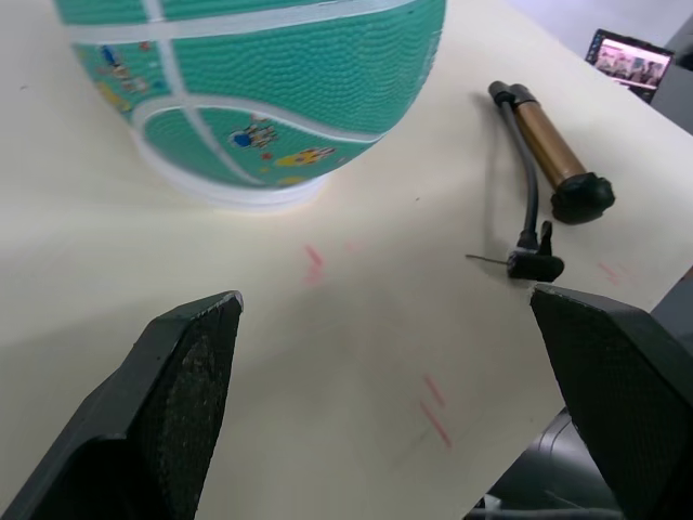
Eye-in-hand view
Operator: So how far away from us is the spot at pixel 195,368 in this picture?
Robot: 7.3 centimetres.
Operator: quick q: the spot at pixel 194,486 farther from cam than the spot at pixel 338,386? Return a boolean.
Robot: False
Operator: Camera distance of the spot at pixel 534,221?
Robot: 25.8 centimetres.
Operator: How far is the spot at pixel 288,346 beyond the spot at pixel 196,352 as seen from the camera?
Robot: 8.7 centimetres.
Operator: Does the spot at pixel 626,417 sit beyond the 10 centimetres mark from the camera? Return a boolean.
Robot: False
